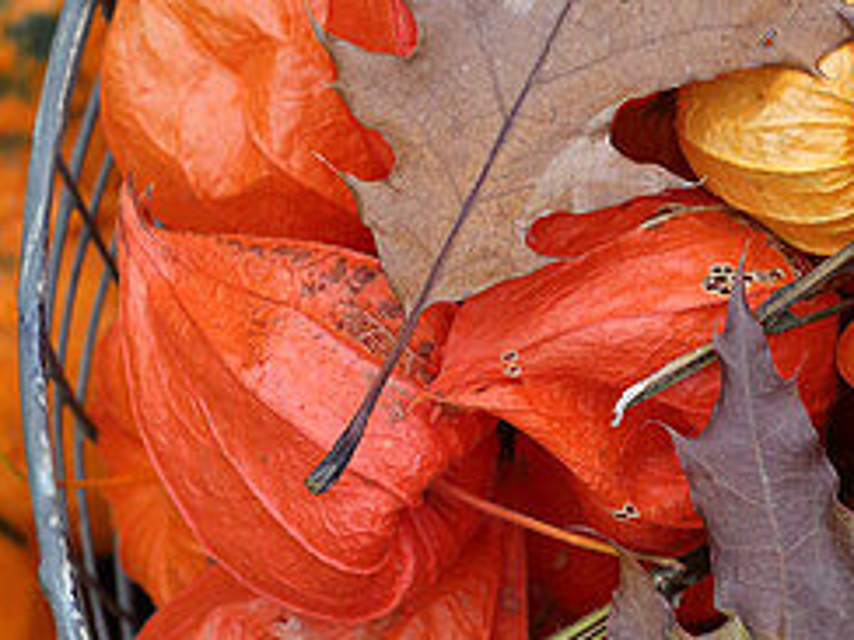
**distance camera the dried physalis husk located at column 799, row 131
[inches] A rough figure will do.**
~19 inches

**What distance separates the orange physalis lantern located at column 281, row 410 from the camera? [inches] A rough figure will do.**
~19 inches

**What's the camera's distance to the point at column 442, row 564? [inches] A rough figure will do.**
~20 inches

**From the viewpoint of this shot, is the point at column 656, row 71 under 10 inches away?**
nope

**What is the distance between the camera and the point at column 782, row 222? [inches] A rough figure will do.**
~19 inches

